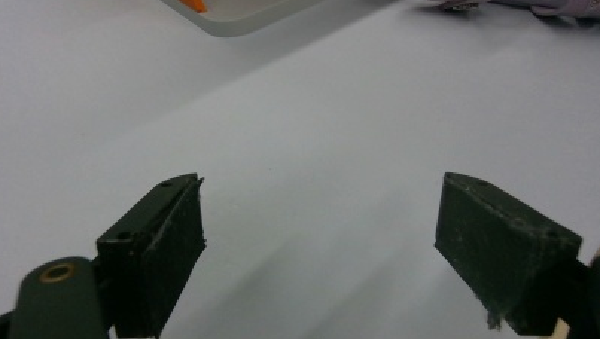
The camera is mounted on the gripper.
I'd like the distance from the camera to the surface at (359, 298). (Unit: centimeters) 11.8 cm.
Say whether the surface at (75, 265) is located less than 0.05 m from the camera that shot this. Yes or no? No.
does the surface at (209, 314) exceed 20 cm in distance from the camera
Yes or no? No.
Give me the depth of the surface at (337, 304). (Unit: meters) 0.117 m.
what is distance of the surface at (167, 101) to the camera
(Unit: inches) 7.6 in.
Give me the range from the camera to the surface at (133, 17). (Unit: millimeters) 271 mm.
